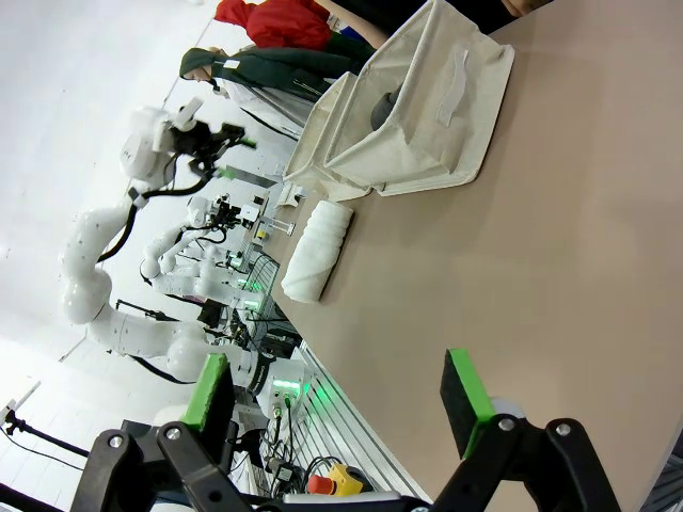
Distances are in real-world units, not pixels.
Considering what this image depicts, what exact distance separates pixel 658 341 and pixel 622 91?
0.730 feet

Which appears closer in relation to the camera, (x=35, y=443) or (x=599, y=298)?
(x=599, y=298)

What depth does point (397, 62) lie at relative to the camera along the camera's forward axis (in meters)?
0.587

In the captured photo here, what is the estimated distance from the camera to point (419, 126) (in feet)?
1.329

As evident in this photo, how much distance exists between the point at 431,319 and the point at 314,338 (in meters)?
0.354

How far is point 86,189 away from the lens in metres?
3.832

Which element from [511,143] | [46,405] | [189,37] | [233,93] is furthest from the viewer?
[189,37]

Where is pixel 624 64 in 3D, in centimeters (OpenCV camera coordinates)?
(26.3, -18.6, 25.4)

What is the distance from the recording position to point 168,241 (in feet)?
6.645

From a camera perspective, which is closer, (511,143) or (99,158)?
(511,143)

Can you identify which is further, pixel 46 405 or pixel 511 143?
pixel 46 405

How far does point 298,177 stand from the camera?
85.8cm

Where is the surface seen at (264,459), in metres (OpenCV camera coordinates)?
(-0.254, 0.635, 1.128)

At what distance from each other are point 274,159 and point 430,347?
4528mm

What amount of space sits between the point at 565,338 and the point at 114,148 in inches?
192.60

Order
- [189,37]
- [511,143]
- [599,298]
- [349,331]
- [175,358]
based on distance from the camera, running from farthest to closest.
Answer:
[189,37] > [175,358] > [349,331] > [511,143] > [599,298]

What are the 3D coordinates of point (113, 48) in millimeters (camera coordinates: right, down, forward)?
(-2929, -2758, 3772)

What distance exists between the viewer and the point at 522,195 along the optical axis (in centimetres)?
35.3

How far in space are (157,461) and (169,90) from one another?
507.0 cm

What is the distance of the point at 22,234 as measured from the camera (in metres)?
3.522

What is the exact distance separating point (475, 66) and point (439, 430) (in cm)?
43.4

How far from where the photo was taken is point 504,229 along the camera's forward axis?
364 millimetres

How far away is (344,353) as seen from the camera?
0.592 m
